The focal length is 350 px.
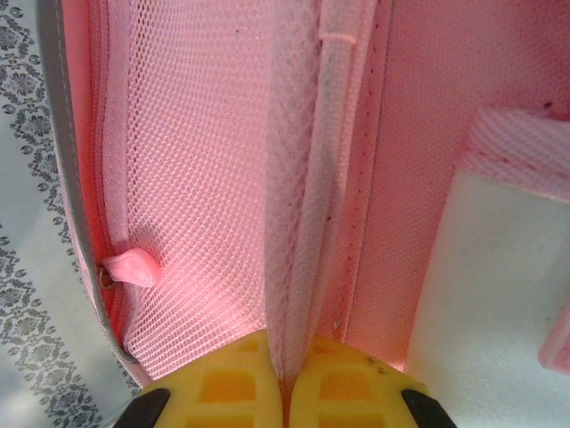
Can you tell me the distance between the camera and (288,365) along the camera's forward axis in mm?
71

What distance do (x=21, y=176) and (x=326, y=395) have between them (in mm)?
622

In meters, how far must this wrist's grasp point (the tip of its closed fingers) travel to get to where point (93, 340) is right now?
0.700

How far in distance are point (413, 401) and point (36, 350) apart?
71.8 cm

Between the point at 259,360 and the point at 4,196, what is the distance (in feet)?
1.991

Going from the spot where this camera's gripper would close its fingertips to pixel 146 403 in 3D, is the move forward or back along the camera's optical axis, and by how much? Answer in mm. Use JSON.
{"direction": "back", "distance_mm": 35}

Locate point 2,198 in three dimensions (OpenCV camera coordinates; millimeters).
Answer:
(-422, -23, 510)

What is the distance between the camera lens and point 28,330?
57.1 cm

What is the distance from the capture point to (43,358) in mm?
593

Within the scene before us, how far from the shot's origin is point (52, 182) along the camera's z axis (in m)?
0.553

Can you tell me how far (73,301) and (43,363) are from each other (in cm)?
11.2

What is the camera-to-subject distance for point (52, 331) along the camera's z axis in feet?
1.956

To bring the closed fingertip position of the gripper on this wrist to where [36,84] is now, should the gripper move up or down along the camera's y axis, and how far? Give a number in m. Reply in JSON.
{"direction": "up", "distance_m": 0.228}

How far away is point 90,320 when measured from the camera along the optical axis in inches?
25.33

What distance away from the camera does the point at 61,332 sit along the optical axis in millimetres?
609

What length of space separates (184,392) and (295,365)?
2.2 centimetres

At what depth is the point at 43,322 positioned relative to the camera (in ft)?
1.913

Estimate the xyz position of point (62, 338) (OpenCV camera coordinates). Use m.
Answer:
(-0.398, 0.221, 0.612)

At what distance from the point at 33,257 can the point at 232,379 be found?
2.065ft

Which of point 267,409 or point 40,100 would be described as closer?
point 267,409

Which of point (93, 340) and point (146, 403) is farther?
point (93, 340)

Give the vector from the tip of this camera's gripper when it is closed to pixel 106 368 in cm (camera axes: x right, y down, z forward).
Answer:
(-35.7, 27.0, 58.7)

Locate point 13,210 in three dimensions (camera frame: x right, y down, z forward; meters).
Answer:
(-0.416, -0.004, 0.524)

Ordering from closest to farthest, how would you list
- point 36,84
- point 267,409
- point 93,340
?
point 267,409 → point 36,84 → point 93,340

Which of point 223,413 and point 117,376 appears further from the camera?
point 117,376

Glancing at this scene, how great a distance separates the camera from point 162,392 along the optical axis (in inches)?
2.46

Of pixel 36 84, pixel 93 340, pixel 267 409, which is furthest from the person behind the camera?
pixel 93 340
